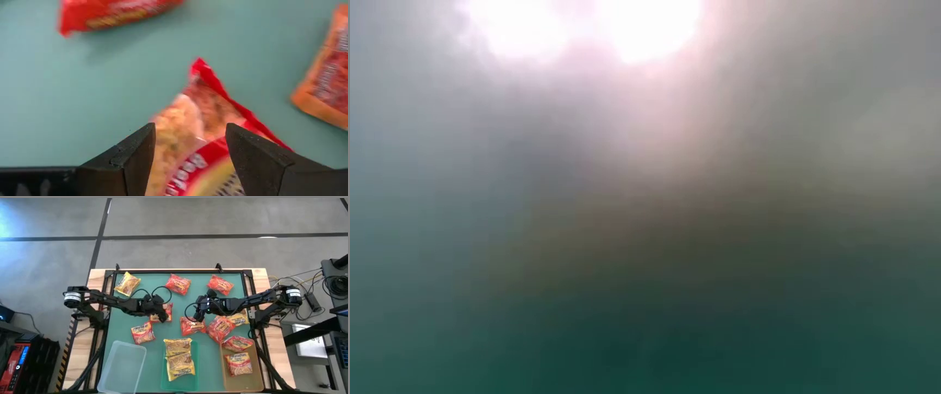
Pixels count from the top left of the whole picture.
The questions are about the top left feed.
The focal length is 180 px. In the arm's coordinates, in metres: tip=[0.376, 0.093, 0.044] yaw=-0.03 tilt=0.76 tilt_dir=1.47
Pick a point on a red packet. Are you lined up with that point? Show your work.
Red packet: at (204, 138)
Where the gripper would land if lowered straight down: (189, 134)
Offset right in the picture ≈ 0.010 m
Offset up in the picture ≈ -0.003 m
Picture right, in the arm's axes = (cos(yaw), sin(yaw)) = (cos(-0.03), sin(-0.03)) = (1.000, -0.030)
Picture up, in the arm's axes = (-sin(yaw), cos(yaw)) = (0.030, 1.000)
Move = offset right · picture right + offset up · picture up = 0.010 · (1.000, -0.030) + (-0.003) · (0.030, 1.000) = (0.010, -0.003) m
Goal = tip + move = (0.376, 0.093) + (0.010, -0.003) = (0.386, 0.090) m
Length of the move = √(0.010² + (-0.003)²) = 0.010 m
Lined up (within 0.02 m)? 0.010 < 0.02, so yes
